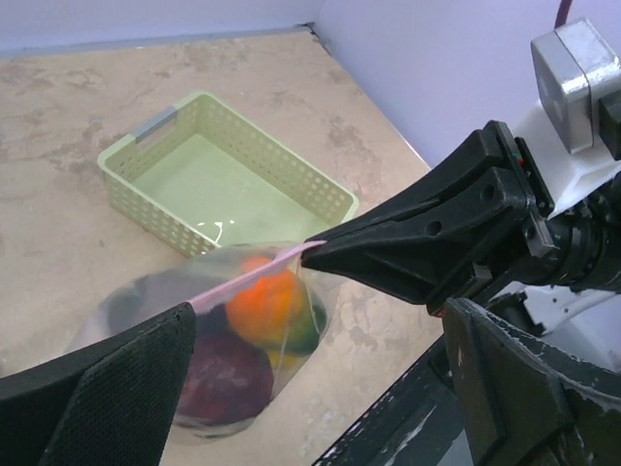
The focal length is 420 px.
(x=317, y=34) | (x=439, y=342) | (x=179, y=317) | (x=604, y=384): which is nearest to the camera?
(x=604, y=384)

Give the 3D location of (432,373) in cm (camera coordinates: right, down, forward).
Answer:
(18.5, 21.2, 61.2)

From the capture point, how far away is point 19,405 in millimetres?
65

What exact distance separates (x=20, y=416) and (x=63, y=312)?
486 mm

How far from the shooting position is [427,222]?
0.211m

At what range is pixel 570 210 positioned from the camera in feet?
0.704

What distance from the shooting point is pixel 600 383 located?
73 millimetres

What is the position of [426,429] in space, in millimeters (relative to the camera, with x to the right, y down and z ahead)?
(161, 272, 559)

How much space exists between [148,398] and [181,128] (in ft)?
1.933

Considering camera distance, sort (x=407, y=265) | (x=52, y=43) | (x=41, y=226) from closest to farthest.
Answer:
(x=407, y=265), (x=41, y=226), (x=52, y=43)

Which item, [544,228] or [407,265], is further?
[407,265]

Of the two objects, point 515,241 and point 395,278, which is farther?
point 395,278

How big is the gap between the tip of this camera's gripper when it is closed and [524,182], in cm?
11.3

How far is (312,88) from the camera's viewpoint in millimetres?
877

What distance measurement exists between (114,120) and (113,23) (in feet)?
0.677

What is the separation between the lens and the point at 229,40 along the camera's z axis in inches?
33.65

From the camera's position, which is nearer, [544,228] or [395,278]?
[544,228]

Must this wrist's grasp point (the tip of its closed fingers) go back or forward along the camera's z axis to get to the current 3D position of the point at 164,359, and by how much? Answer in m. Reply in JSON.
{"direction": "back", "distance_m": 0.035}

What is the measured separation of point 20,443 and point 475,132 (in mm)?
205

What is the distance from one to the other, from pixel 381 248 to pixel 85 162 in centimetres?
51.4

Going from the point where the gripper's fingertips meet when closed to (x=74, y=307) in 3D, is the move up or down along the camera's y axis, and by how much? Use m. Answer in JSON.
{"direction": "down", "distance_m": 0.059}

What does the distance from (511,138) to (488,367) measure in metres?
0.149

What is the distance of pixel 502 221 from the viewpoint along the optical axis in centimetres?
19.0

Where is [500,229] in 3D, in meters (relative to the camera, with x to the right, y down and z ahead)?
(0.092, -0.002, 0.194)

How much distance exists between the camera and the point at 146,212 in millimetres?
531

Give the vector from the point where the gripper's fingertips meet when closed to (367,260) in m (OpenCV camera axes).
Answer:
(0.027, -0.010, 0.090)

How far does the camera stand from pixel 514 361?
0.286 ft
